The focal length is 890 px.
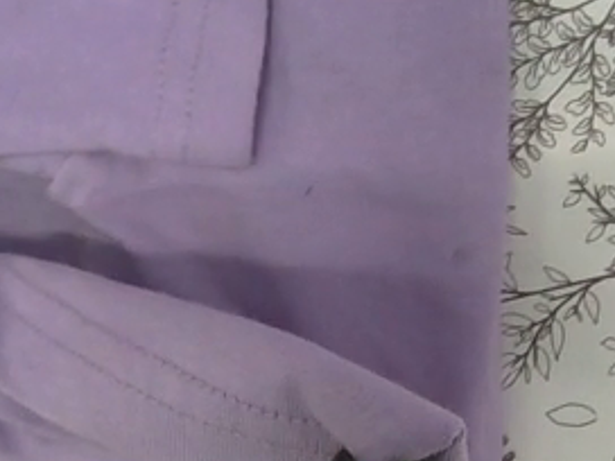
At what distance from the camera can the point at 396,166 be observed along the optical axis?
18.3 centimetres

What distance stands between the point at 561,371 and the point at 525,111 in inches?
2.17

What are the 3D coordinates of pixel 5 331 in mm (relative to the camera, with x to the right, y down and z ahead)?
(-64, 22, 194)

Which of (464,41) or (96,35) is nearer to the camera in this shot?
(464,41)

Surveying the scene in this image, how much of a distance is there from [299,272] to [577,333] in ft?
0.200

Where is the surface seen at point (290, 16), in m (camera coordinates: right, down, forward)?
(-0.003, -0.041, 0.182)

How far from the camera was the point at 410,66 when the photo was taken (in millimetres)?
178

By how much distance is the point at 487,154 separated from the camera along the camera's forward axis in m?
0.177

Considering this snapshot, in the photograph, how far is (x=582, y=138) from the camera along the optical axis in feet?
0.574

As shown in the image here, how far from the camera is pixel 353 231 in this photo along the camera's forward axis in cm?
18.8

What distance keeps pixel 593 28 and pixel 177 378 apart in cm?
10.5

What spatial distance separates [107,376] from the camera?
0.609ft

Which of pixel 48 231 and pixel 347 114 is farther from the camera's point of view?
pixel 48 231

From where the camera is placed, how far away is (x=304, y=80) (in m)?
0.185

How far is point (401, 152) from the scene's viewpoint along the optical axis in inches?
7.16

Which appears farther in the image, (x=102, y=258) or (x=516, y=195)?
(x=102, y=258)

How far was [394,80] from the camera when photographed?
179 millimetres

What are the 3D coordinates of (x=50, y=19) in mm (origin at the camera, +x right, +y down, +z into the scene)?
(-54, -44, 201)

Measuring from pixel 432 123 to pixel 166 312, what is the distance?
2.57 inches

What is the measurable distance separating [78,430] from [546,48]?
0.413 ft

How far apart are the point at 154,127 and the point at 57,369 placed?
0.179 ft
